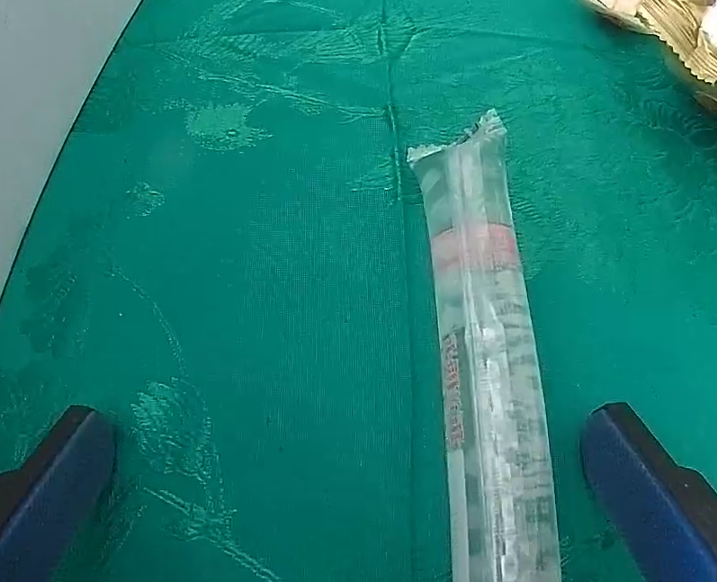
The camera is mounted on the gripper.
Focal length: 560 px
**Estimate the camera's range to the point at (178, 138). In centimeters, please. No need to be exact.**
Estimated at 16 centimeters.

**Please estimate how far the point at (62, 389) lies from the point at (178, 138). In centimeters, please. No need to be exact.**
Estimated: 8 centimeters.

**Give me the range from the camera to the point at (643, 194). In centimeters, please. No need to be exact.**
Estimated at 15 centimeters.

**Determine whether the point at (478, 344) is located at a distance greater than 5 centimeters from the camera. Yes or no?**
Yes

